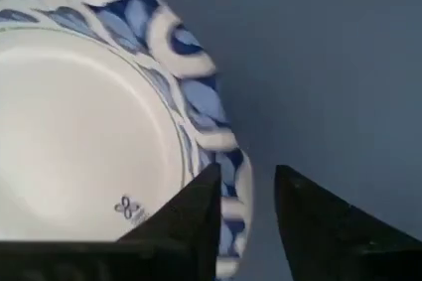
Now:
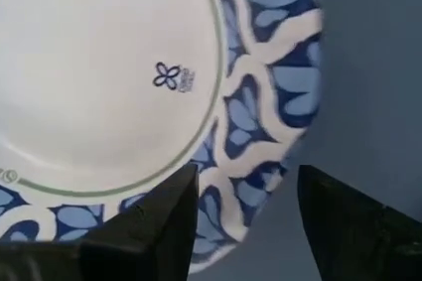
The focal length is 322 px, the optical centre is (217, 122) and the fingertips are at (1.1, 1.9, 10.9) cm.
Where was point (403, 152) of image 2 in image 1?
out of view
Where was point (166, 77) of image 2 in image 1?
[125, 208]
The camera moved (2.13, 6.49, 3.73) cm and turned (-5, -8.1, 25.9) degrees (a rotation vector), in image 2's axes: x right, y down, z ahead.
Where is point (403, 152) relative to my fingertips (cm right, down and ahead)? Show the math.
In image 1: out of view, so can't triangulate
Estimated depth ≈ 16.1 cm
Right of the camera = (x - centre x) × depth / focal length = (403 - 217) × 16.1 / 322 = 9.3 cm
Down from the camera = (y - centre y) × depth / focal length = (152 - 122) × 16.1 / 322 = 1.5 cm
From the fingertips = (right, down, depth) - fingertips = (9.3, 1.5, 16.1) - (1.1, 1.9, 10.9) = (8.2, -0.4, 5.2) cm
Between the fingers? no
